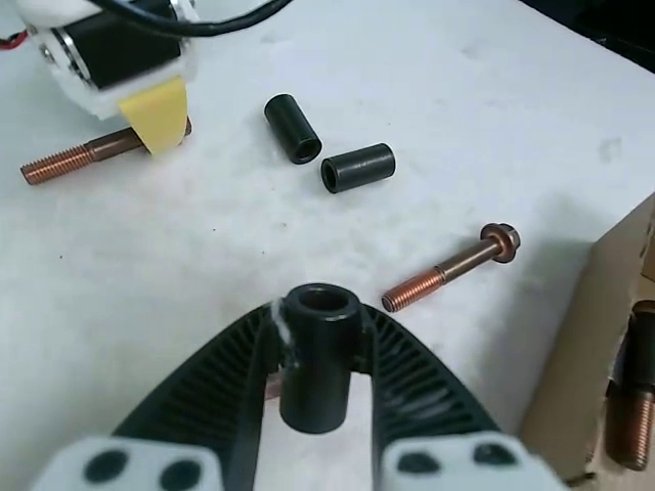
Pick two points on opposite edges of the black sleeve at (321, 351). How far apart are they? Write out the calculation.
Real span ≈ 4.1 cm
Opposite edges: (316, 284), (329, 430)
Span in the image = sqrt((329 - 316)^2 + (430 - 284)^2) = 147 px
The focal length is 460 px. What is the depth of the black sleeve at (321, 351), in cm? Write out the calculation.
Depth = focal length * real span / span in the image = 460 * 4.1 / 147 = 12.8 cm
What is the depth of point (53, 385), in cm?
16.1
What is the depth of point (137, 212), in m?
0.202
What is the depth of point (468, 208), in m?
0.245
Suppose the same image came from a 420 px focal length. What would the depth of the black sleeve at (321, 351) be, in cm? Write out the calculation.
Depth = focal length * real span / span in the image = 420 * 4.1 / 147 = 11.7 cm
